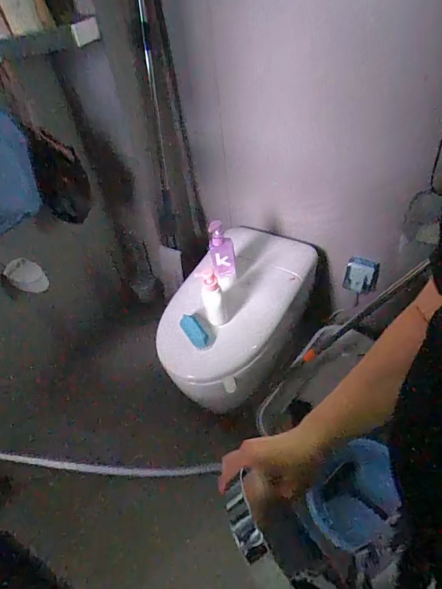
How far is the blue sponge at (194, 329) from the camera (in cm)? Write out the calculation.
Edge pixels: (183, 315), (206, 347)
Actual span ≈ 12.6 cm
Span in pixels = √((206 - 183)² + (347 - 315)²) = 39 px
Focal length ≈ 390 px
Distance = focal length · actual span / span in pixels = 390 · 12.6 / 39 = 126.0 cm
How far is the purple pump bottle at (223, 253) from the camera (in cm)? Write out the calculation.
Edge pixels: (216, 220), (226, 277)
Actual span ≈ 19.2 cm
Span in pixels = √((226 - 216)² + (277 - 220)²) = 58 px
Distance = focal length · actual span / span in pixels = 390 · 19.2 / 58 = 129.1 cm
